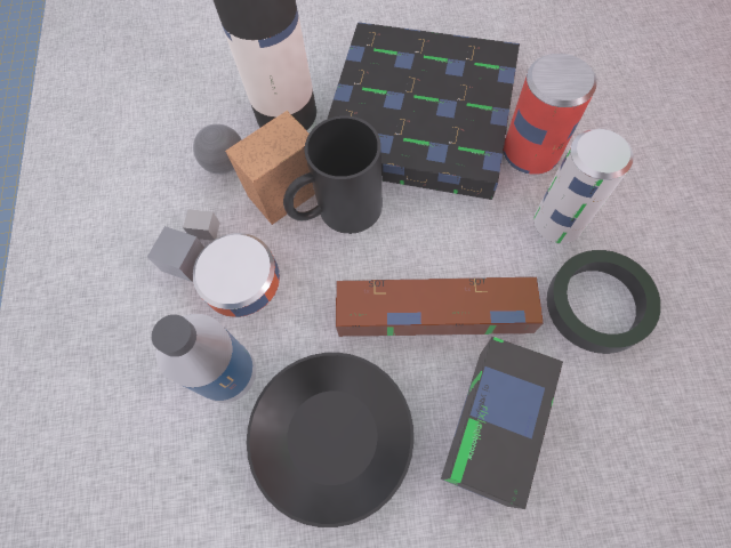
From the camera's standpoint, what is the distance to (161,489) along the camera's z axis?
0.48 meters

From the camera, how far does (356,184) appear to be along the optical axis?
19.22 inches

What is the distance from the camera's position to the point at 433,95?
0.60m

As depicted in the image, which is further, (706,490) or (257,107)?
(257,107)

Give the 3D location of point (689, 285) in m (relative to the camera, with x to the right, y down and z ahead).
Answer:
(0.336, 0.012, 0.537)

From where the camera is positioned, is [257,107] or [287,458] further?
[257,107]

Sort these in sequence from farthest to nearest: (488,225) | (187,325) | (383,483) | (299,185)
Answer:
(488,225) → (299,185) → (383,483) → (187,325)

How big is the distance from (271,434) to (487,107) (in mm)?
423

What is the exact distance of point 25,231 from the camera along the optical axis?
1.961 ft

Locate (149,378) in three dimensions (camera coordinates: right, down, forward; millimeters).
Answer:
(-219, 106, 525)

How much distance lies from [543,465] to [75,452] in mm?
444

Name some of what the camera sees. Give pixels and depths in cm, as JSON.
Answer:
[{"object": "block", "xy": [201, 224], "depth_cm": 56.1}, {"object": "cube", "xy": [176, 252], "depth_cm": 53.5}, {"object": "can", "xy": [583, 184], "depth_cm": 45.7}, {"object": "box", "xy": [438, 306], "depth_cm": 50.3}]

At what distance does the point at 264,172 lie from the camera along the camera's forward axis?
19.94 inches

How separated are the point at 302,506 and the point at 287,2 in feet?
1.50

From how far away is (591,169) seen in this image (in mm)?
442

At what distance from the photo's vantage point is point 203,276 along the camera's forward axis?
527mm

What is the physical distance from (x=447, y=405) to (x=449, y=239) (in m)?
0.18

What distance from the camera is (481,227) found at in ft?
1.88
